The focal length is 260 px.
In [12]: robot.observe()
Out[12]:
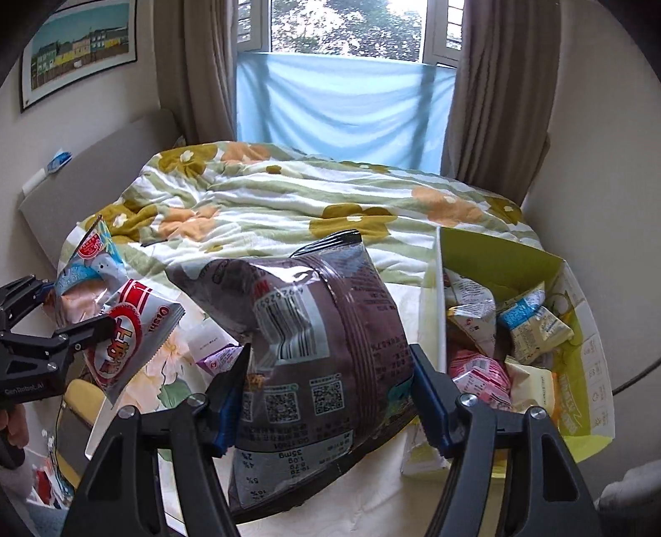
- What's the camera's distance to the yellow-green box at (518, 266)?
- 33.0 cm
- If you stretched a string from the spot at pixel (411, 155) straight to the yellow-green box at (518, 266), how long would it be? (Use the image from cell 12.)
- 125.7 cm
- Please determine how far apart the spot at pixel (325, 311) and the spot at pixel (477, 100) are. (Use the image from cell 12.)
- 136.8 cm
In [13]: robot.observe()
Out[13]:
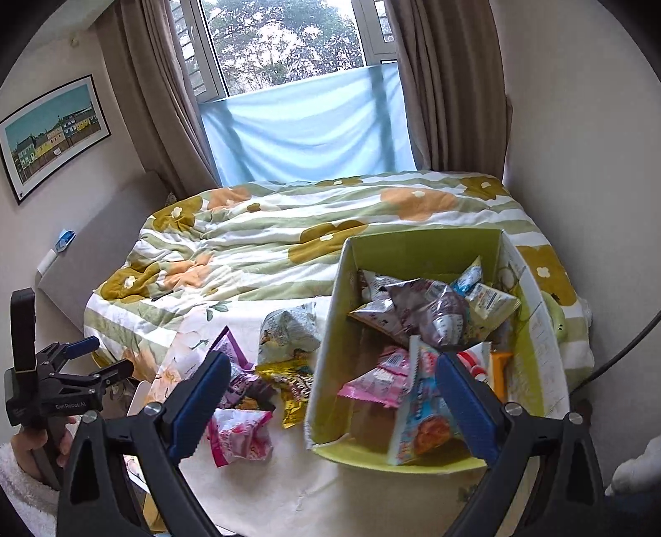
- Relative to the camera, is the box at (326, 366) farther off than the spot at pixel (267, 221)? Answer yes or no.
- No
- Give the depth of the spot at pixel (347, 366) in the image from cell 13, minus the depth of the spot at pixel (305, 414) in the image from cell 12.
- 23.5 cm
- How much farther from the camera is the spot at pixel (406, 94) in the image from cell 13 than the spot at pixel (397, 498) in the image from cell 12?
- 82.1 cm
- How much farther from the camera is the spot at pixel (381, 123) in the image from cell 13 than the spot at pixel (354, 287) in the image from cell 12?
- 121.1 cm
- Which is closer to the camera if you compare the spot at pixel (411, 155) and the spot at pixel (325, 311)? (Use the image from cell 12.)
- The spot at pixel (325, 311)
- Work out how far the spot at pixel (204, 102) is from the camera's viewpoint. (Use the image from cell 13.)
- 124.0 cm
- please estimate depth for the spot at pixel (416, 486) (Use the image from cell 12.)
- 19.7 cm
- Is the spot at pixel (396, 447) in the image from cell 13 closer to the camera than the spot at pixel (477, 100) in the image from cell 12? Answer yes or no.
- Yes
